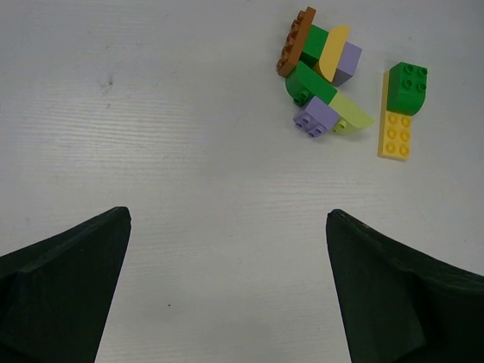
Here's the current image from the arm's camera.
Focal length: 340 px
Q1. Facing the camera, which way do I nudge the green block at <407, 77> so it gets nearer the green brick at <316, 37>, my left or right?
A: right B: left
A1. A

Q2. If your gaze crosses the photo side to side and lands on the green brick at <316, 37> earlier than the green block at <407, 77>, which edge is it heading toward, right or left?
A: left B: right
A2. B

